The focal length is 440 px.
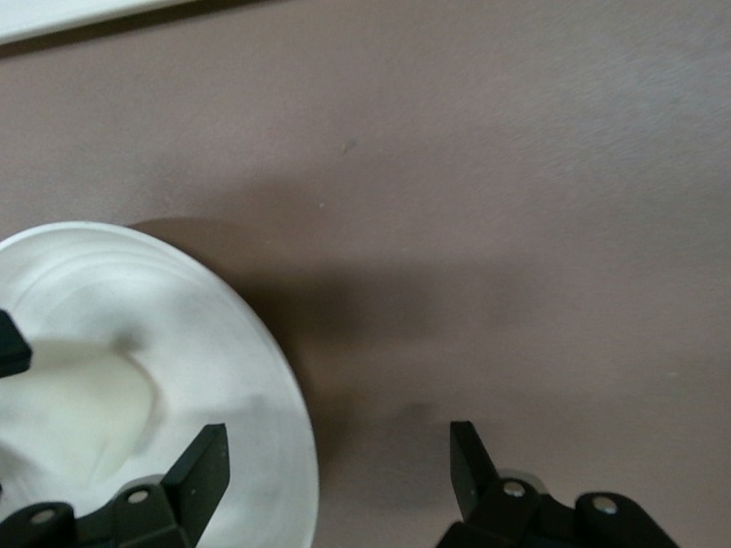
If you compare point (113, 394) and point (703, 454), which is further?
point (113, 394)

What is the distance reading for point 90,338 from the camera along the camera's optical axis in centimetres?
19.8

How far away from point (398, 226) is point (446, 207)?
0.77 inches

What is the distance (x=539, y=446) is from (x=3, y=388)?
0.700ft

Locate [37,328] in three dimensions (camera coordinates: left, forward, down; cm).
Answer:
(15.3, 20.2, 2.4)

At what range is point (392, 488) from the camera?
18.7cm

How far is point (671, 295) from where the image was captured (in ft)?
0.500

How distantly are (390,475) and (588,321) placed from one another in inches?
4.00

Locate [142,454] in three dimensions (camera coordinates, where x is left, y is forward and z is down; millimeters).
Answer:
(104, 202, 83)

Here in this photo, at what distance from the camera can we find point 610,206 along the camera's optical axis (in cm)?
15.3

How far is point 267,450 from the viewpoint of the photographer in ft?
0.600

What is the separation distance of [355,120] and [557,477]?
0.520 feet

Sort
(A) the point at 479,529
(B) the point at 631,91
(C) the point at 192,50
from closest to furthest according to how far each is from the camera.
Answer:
(A) the point at 479,529 < (B) the point at 631,91 < (C) the point at 192,50

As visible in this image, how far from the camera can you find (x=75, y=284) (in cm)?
19.4

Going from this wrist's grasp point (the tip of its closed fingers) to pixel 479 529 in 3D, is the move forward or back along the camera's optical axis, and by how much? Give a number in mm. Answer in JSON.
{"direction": "back", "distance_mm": 76}

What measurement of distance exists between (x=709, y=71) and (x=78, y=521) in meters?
0.221

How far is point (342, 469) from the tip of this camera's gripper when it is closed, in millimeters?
36

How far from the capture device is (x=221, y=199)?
0.608 ft

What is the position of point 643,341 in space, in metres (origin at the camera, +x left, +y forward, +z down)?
(-0.098, 0.157, 0.024)

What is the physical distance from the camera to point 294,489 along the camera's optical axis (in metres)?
0.178

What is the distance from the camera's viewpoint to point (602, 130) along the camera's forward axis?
0.492 ft

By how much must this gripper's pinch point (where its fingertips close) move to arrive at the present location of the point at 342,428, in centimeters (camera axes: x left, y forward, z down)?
(0.0, 2.3, 0.5)

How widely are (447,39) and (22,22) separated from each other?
0.592 ft

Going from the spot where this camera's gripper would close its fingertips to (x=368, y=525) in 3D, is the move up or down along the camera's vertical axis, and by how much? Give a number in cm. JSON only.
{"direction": "down", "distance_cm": 5.0}

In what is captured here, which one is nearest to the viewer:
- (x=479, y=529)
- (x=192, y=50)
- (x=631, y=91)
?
(x=479, y=529)

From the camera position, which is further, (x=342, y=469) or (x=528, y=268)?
(x=342, y=469)
